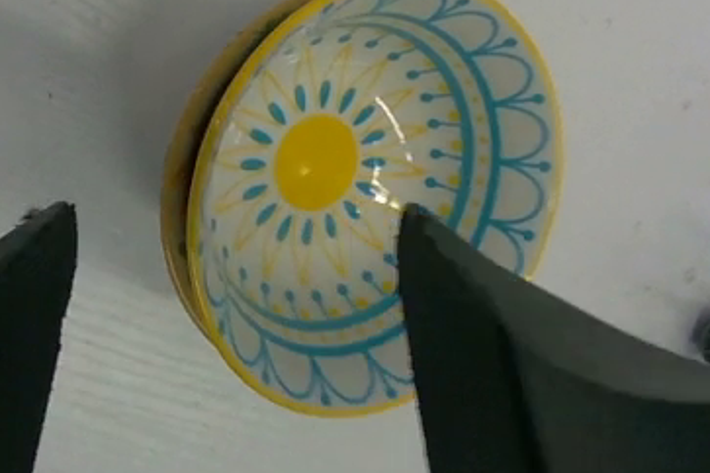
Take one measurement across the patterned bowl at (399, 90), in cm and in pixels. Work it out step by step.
Actual span ≈ 11.8 cm
Edge pixels: (216, 343), (520, 29)
Span in the image = √((520 - 216)² + (343 - 29)²) = 437 px
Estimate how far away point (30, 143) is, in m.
0.231
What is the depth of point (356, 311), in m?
0.240
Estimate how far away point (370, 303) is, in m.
0.243
